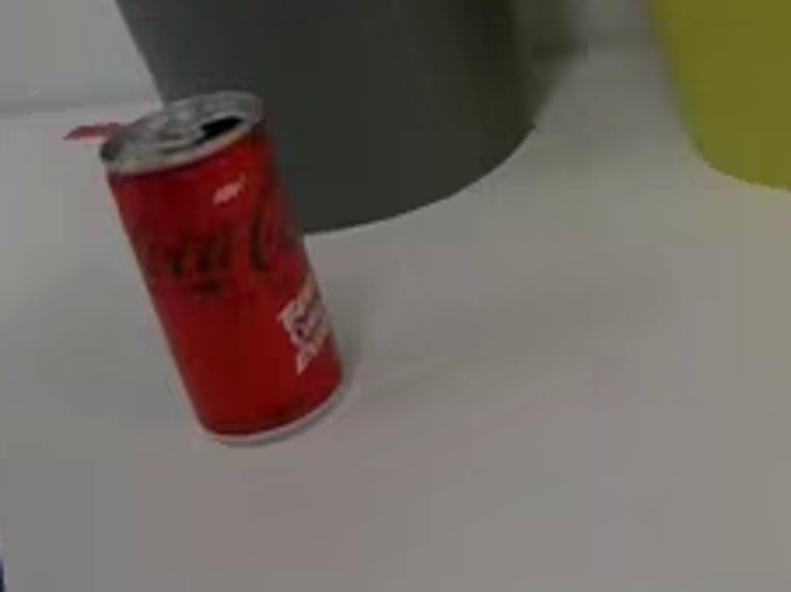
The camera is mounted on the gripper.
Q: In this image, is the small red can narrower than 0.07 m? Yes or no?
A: yes
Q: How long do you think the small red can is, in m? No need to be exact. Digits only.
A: 0.11
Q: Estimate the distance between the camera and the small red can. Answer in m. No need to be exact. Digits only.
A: 0.41
